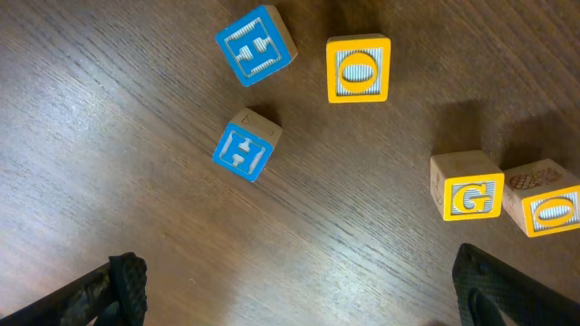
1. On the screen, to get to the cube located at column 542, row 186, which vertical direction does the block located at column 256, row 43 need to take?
Down.
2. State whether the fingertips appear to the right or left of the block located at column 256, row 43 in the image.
Right.
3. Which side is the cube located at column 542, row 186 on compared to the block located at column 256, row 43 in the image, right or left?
Right.
